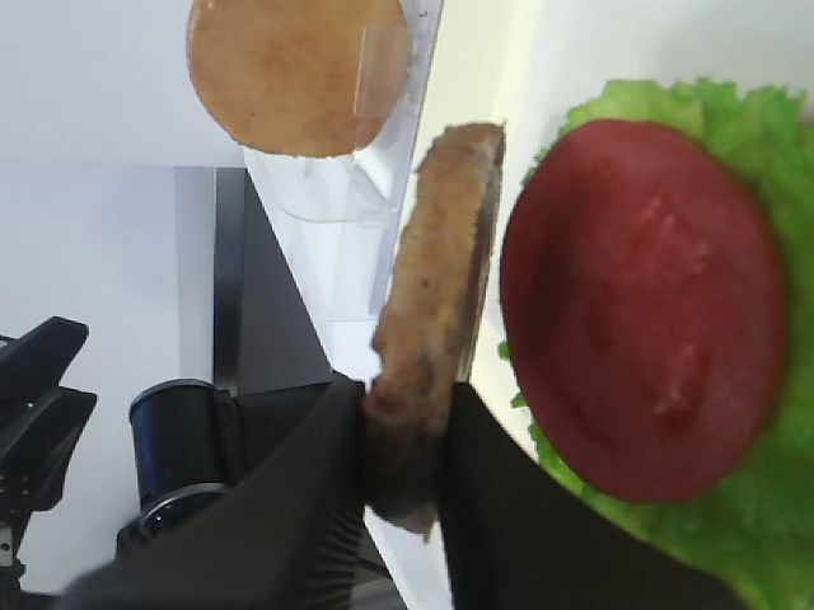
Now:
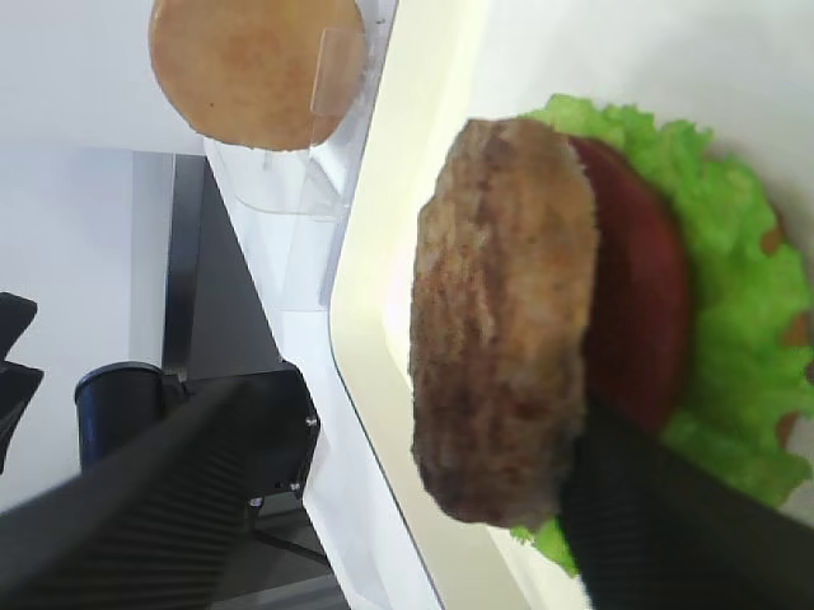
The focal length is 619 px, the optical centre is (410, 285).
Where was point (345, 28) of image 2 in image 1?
[386, 24]
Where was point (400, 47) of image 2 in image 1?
[448, 37]
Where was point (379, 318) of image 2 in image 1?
hidden
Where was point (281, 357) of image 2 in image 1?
[331, 368]
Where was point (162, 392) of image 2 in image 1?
[214, 408]
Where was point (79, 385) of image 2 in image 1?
[133, 405]
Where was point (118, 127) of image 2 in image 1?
[160, 145]
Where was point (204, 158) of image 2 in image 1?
[244, 169]
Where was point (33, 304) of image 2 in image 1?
[83, 326]
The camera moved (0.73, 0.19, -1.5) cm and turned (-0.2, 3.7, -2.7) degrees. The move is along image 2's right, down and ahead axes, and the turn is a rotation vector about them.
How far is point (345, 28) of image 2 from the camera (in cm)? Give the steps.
Match in image 1: (386, 24)
Lens distortion: small
Without the rotation = (386, 24) rotated by (0.2, -3.7, 2.7) degrees = (358, 19)
Parallax in x = 358 − 345 = 13 px
Pixels from centre = 358 − 410 = -52 px
Depth = (focal length × move right − pixels from centre × move ahead) / parallax = (619 × 0.73 − (-52) × (-1.5)) / 13 = (451.87 − 78) / 13 = 373.87 / 13 = 28.8 cm
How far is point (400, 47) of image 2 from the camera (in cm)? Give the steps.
Match in image 1: (448, 37)
Lens distortion: small
Without the rotation = (448, 37) rotated by (0.2, -3.7, 2.7) degrees = (420, 36)
Parallax in x = 420 − 400 = 20 px
Pixels from centre = 420 − 410 = 10 px
Depth = (focal length × move right − pixels from centre × move ahead) / parallax = (619 × 0.73 − 10 × (-1.5)) / 20 = (451.87 − (-15)) / 20 = 466.87 / 20 = 23.3 cm
